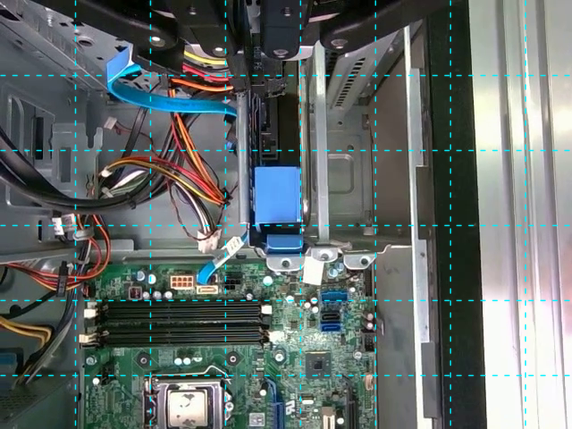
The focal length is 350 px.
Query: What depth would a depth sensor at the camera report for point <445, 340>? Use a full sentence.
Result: The estimated depth of point <445, 340> from the camera is 5.8 inches.
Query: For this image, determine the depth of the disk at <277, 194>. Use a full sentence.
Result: The z-distance from the camera to the disk at <277, 194> is 6.5 inches.
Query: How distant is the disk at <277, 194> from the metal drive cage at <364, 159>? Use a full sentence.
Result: The 3D distance between the metal drive cage at <364, 159> and the disk at <277, 194> comes to 7.1 inches.
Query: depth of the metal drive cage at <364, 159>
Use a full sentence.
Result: From the viewpoint of this photo, the metal drive cage at <364, 159> is 12.8 inches away.
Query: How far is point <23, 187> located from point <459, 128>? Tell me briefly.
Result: Straight-line distance, point <23, 187> to point <459, 128>: 9.4 inches.
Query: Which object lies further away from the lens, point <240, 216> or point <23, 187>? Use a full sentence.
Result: Of point <240, 216> and point <23, 187>, the more distant from the viewpoint is point <23, 187>.
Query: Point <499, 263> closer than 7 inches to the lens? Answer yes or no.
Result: no
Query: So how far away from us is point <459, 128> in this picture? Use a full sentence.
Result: Point <459, 128> has a depth from the camera of 5.9 inches.
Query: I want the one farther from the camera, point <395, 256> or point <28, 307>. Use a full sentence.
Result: Of point <395, 256> and point <28, 307>, the camera is farther from point <28, 307>.
